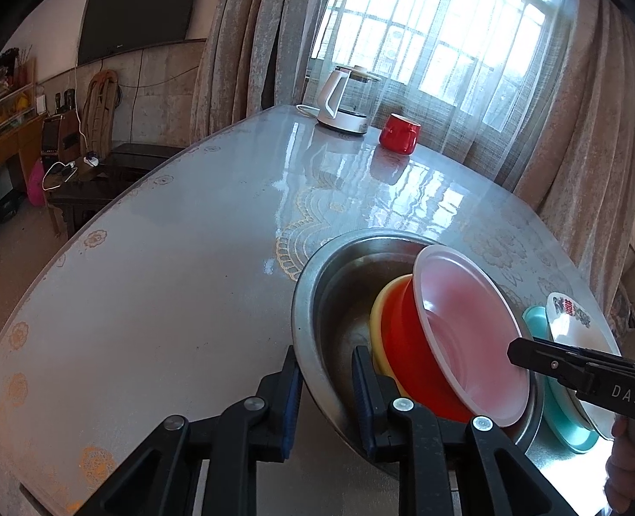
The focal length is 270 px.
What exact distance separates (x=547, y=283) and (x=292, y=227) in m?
0.45

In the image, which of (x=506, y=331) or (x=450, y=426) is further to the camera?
(x=506, y=331)

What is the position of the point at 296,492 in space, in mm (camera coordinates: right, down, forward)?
(-12, 118, 95)

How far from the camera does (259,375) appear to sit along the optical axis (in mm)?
143

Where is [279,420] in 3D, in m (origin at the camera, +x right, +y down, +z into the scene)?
(-0.012, 0.048, 0.068)

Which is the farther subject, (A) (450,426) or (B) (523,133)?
(B) (523,133)

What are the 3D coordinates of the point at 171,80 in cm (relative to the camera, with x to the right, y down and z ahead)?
(-76.5, -95.4, 99.4)

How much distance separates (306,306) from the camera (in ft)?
0.41

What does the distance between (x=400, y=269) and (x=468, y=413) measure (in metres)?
0.12

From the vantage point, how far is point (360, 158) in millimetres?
475

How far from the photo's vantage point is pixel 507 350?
0.451 ft

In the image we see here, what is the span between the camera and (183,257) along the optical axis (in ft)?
0.65

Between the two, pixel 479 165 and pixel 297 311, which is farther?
pixel 479 165

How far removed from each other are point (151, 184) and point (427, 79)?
44.20 inches

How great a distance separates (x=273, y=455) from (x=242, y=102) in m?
1.20

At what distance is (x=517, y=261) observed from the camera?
0.36 meters

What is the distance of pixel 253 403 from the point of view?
72 mm

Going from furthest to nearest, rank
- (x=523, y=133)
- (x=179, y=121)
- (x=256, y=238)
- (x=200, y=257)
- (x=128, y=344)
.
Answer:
(x=179, y=121)
(x=523, y=133)
(x=256, y=238)
(x=200, y=257)
(x=128, y=344)

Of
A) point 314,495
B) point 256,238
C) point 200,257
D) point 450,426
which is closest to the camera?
point 450,426

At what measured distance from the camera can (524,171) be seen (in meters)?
0.84

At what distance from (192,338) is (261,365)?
0.159 ft

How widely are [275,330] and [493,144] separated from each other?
125.4 cm

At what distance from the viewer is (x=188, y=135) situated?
119.6cm
